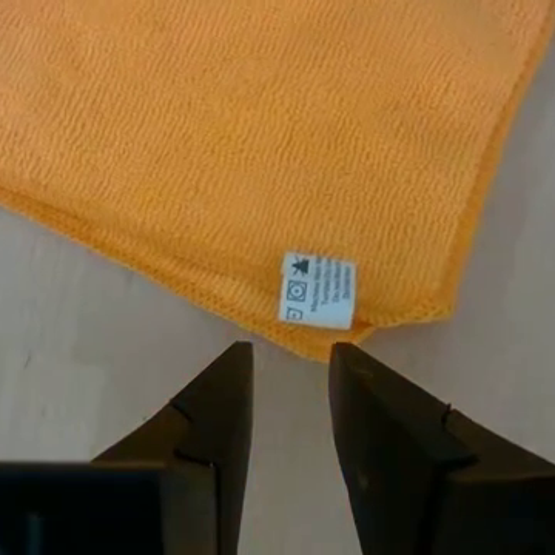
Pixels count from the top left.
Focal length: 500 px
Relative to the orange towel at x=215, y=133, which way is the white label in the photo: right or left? right
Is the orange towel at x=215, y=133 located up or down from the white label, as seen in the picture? up
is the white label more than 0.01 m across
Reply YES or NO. YES
